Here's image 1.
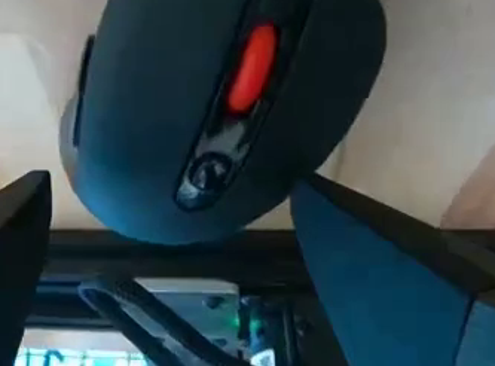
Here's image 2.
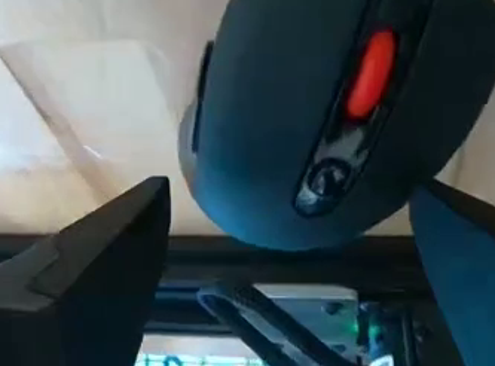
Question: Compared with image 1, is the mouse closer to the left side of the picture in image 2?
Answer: no

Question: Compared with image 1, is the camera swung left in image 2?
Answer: yes

